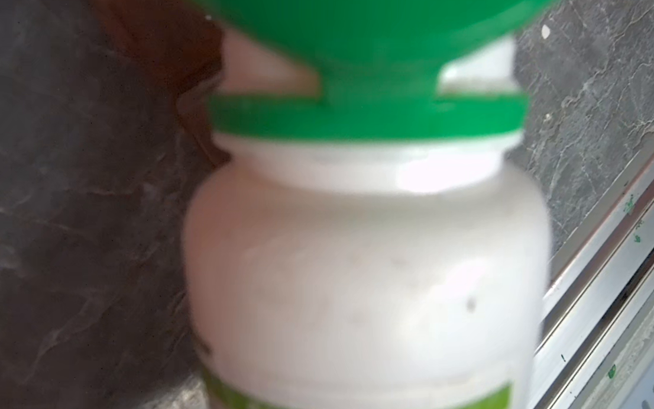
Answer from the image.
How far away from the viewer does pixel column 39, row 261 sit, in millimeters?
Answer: ~109 mm
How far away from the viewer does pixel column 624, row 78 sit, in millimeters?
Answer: ~170 mm
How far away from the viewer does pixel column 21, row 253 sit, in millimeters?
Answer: ~108 mm
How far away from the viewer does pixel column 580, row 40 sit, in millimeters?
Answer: ~160 mm
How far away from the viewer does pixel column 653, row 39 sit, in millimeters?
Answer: ~174 mm
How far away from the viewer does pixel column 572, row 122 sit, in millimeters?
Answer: ~163 mm
